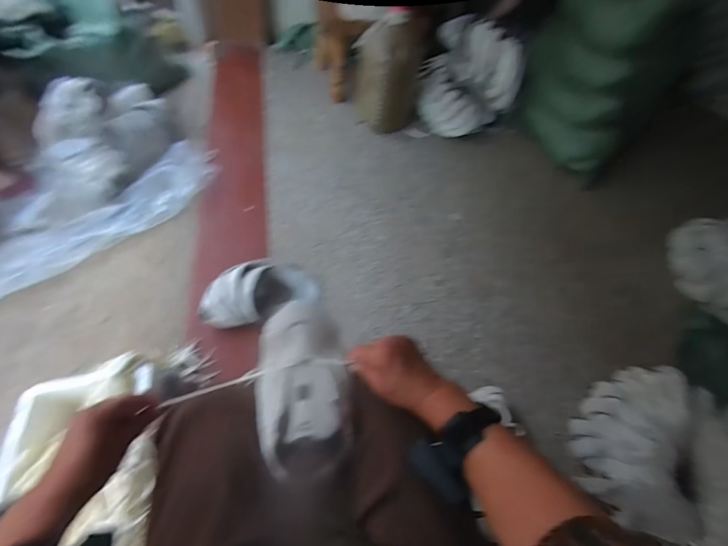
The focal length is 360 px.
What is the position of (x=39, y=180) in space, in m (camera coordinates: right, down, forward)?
(-1.055, -0.300, 1.178)

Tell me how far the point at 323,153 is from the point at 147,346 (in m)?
0.892

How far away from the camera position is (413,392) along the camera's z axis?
1.306ft

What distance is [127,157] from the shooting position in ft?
3.860

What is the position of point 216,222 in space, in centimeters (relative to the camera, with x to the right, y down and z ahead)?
(-44.0, -15.0, 107.9)

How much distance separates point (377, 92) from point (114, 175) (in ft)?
3.095

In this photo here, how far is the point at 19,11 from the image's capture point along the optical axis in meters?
1.309

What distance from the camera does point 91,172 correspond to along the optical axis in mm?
1113

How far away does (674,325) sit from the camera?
0.993 meters

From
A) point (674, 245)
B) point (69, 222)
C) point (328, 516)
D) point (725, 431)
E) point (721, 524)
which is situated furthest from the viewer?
point (674, 245)

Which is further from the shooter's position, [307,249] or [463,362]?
[307,249]

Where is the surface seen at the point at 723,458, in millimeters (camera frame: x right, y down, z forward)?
(751, 386, 747)

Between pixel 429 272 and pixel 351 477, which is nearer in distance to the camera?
pixel 351 477

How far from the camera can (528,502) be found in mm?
304

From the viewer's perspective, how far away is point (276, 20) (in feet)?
5.457

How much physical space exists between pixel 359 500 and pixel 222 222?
894mm

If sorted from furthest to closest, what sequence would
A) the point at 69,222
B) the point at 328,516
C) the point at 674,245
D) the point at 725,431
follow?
the point at 674,245, the point at 69,222, the point at 725,431, the point at 328,516

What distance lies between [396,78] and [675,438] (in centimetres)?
132.5

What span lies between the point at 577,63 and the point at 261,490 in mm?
1665

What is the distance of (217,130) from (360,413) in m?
1.419

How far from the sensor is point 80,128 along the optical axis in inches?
47.53

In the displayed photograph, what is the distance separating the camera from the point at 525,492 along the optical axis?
1.013 ft

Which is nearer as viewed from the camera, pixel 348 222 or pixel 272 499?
pixel 272 499
